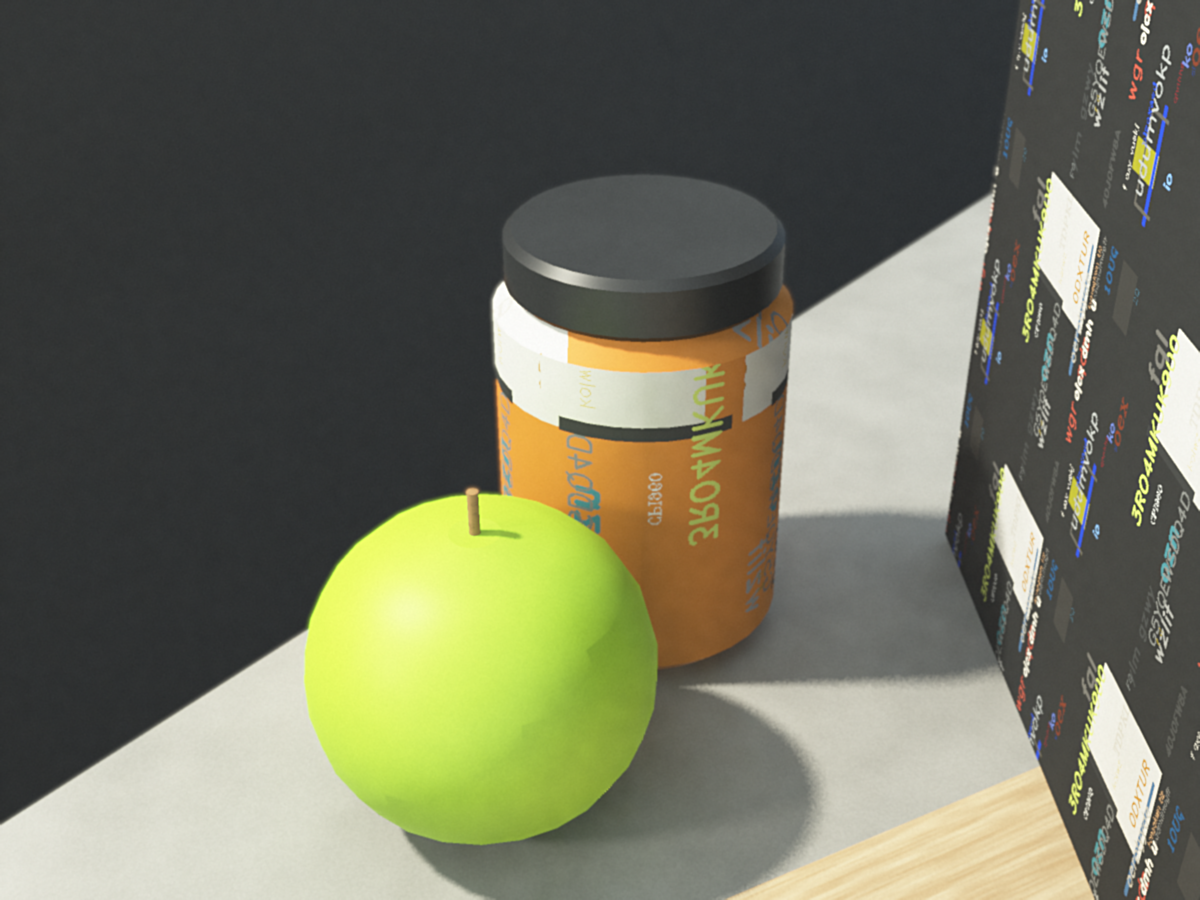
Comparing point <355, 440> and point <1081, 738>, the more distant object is point <355, 440>.
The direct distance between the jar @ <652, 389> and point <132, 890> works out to 155 mm.
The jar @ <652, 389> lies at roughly 330 mm from the camera.
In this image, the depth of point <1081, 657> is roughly 319 mm.
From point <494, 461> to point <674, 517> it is 490 mm.
